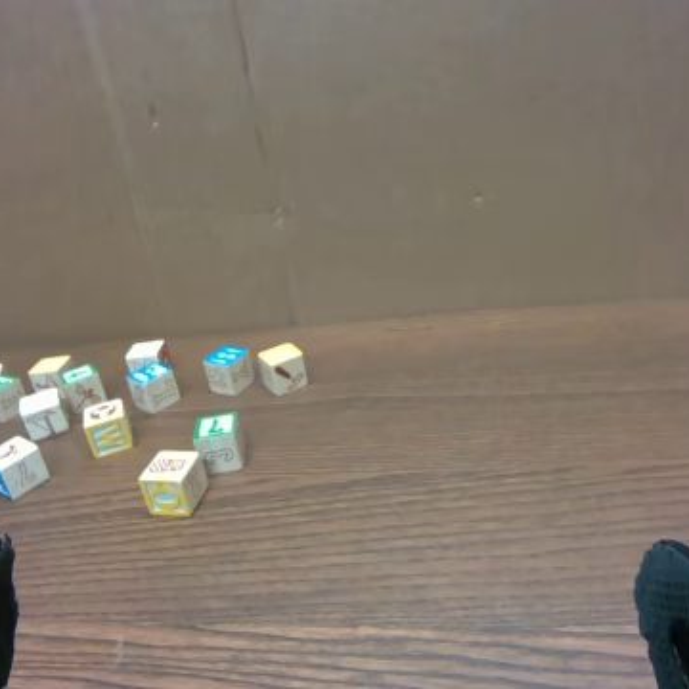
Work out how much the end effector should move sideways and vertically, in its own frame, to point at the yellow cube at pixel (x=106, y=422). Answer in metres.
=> 0.180m to the left; 0.179m down
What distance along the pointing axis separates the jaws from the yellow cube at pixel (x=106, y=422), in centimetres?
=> Approximately 33.0cm
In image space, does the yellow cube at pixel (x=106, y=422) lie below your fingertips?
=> No
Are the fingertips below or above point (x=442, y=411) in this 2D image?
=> Below
